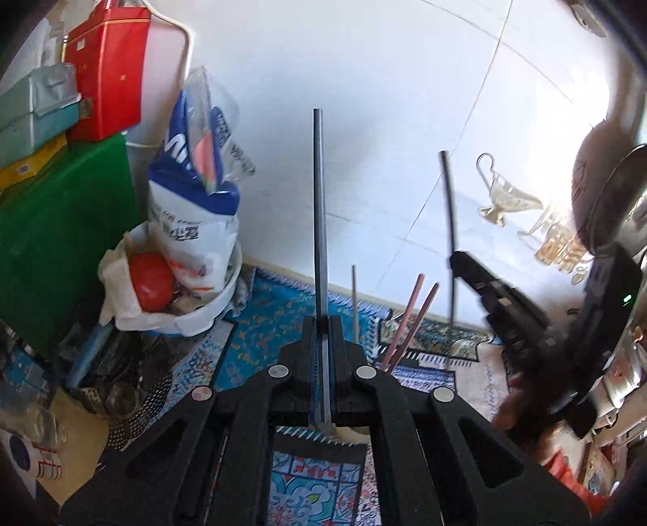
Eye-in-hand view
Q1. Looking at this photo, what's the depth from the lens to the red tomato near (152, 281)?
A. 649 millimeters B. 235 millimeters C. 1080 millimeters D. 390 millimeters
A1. B.

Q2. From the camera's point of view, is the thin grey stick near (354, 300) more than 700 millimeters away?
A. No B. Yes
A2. A.

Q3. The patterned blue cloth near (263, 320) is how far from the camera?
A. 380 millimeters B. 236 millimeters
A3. A.

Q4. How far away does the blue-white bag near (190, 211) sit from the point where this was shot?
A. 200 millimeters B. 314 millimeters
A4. A.

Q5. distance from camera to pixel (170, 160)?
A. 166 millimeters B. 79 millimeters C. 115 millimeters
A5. A.

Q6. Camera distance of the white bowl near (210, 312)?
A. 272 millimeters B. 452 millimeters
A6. A.

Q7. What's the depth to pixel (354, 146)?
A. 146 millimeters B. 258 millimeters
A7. B.

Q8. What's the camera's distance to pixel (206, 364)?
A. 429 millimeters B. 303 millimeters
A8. B.

